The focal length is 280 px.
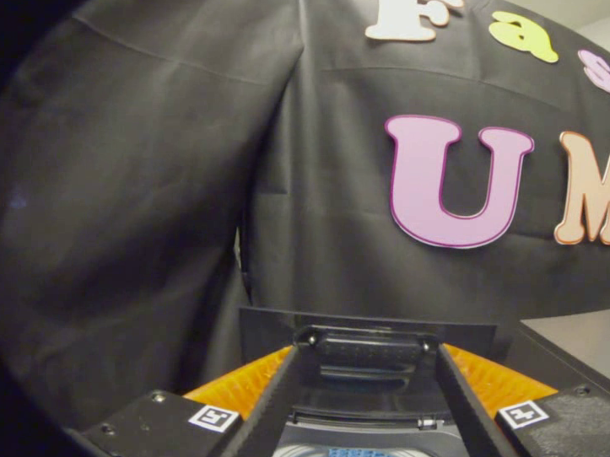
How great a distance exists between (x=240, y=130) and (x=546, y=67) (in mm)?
765

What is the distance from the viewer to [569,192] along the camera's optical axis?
0.399 meters

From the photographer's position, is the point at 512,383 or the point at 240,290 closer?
the point at 512,383

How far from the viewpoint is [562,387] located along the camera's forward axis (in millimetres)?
149

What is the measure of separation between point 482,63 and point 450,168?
0.325 metres

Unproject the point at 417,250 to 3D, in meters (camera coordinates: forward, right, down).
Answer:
(0.534, 0.229, 0.051)

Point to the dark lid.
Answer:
(369, 370)

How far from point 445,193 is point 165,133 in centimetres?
51.0

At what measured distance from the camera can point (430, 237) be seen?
0.522 metres

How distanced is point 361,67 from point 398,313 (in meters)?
0.636

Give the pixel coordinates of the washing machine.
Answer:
(369, 429)

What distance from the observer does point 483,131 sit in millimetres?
448

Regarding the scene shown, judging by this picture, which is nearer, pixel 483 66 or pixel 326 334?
pixel 326 334

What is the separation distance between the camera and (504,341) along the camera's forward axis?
0.488 m

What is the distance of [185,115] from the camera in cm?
32.8

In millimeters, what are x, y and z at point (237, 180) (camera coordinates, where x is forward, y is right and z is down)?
(473, -122, -96)

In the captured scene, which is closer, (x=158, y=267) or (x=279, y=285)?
(x=158, y=267)

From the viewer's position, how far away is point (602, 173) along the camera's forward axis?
14.47 inches

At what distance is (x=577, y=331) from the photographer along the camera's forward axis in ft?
0.683
